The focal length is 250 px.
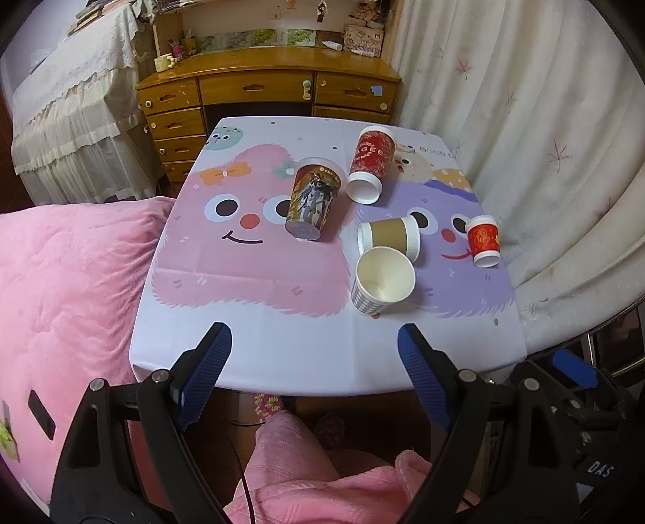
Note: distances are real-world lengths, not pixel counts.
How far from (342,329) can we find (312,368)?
6.8 cm

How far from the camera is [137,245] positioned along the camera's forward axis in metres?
0.521

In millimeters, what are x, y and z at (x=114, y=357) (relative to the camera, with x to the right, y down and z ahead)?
(-460, 236, 386)

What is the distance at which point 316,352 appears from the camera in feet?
1.022

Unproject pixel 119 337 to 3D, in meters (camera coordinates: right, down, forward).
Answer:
(-0.456, 0.195, 0.415)

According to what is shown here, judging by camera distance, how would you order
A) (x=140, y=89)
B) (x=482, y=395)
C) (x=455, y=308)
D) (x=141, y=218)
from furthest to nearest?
(x=140, y=89), (x=141, y=218), (x=455, y=308), (x=482, y=395)

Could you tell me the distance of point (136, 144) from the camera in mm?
983

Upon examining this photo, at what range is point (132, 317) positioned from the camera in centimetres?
45.5

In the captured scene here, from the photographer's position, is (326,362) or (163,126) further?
(163,126)

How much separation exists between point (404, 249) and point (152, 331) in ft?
1.306

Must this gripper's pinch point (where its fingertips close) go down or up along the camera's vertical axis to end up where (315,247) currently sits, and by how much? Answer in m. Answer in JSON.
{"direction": "up", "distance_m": 0.045}

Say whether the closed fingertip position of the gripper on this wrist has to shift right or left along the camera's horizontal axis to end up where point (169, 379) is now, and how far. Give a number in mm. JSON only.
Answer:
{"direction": "left", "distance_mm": 52}

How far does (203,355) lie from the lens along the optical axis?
8.6 centimetres

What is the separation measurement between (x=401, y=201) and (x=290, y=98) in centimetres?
74.4

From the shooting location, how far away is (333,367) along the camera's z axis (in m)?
0.302

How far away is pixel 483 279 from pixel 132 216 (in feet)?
2.804

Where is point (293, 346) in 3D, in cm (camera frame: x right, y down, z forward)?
(-3.1, 12.4, 31.4)

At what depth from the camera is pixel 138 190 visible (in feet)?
3.752

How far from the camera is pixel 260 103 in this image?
3.057 feet

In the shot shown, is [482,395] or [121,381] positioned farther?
[121,381]

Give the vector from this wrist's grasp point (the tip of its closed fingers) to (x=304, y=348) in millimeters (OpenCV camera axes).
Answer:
(-15, 91, 183)

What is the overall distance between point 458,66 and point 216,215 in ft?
2.471

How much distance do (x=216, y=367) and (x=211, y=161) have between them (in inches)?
20.65

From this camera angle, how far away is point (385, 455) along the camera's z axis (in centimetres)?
71.7

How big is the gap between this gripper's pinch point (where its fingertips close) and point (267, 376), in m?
0.211

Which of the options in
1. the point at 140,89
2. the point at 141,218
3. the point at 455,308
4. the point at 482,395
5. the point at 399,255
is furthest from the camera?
the point at 140,89

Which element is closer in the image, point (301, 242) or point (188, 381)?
point (188, 381)
